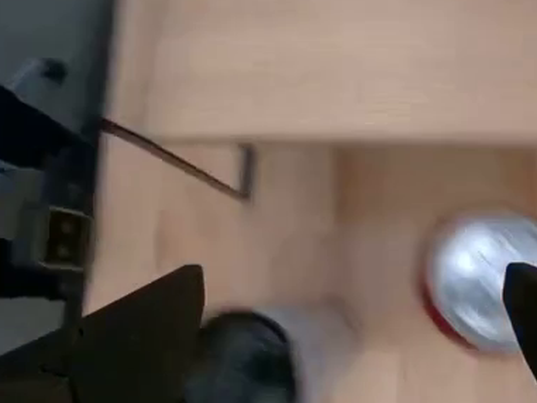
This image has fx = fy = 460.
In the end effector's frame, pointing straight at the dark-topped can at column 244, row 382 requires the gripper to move down.
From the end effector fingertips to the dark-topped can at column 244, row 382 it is 8.6cm.
